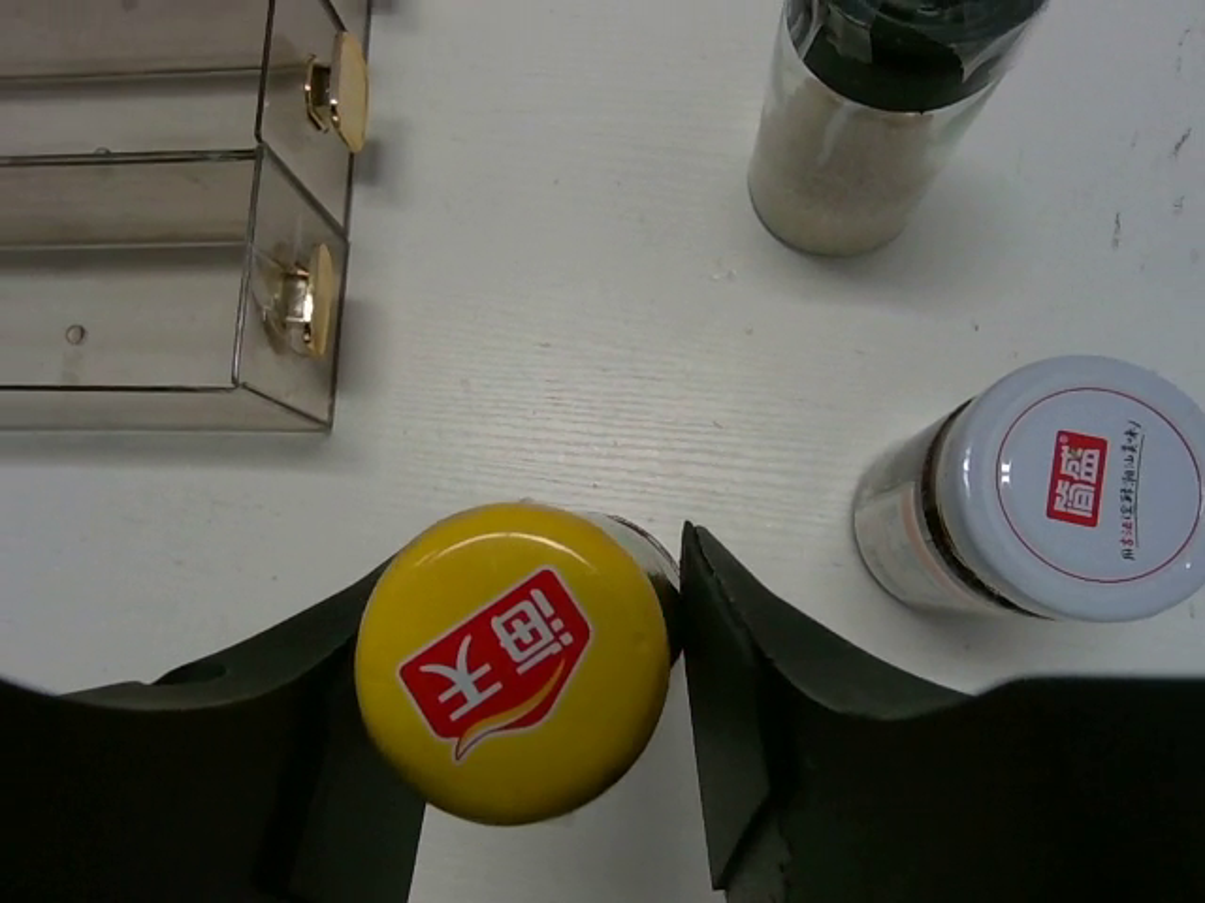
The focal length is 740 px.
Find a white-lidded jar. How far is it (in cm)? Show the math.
Location: (1047, 499)
Edges: (1028, 365), (1028, 614)
Size in the image = 614 − 365 = 249 px
Real size ≈ 5.6 cm
Depth = focal length × real size ÷ size in the image = 740 × 5.6 ÷ 249 = 16.6 cm
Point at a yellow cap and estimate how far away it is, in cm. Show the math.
Location: (513, 649)
Edges: (401, 773), (623, 551)
Size in the image = √((623 − 401)² + (773 − 551)²) = 314 px
Real size ≈ 3.4 cm
Depth = focal length × real size ÷ size in the image = 740 × 3.4 ÷ 314 = 8.0 cm
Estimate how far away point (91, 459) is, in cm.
28.5
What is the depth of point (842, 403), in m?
0.27
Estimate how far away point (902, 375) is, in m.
0.27
